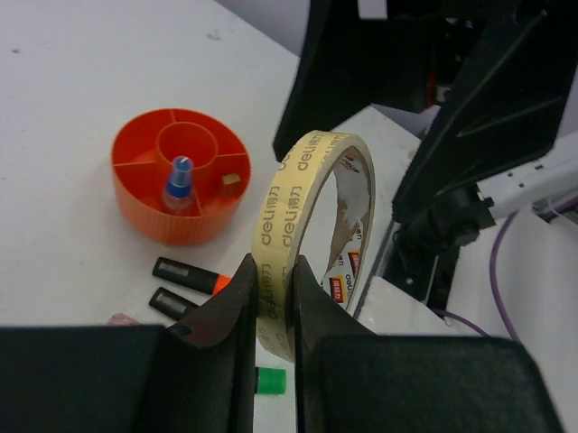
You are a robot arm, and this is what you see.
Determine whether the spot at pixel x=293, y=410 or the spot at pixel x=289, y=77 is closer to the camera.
I'd say the spot at pixel x=293, y=410.

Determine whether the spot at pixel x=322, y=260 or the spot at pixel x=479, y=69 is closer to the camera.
I'd say the spot at pixel x=479, y=69.

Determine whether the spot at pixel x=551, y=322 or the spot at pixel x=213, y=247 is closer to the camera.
I'd say the spot at pixel x=213, y=247.

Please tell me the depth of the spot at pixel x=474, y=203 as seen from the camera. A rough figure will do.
44 cm.

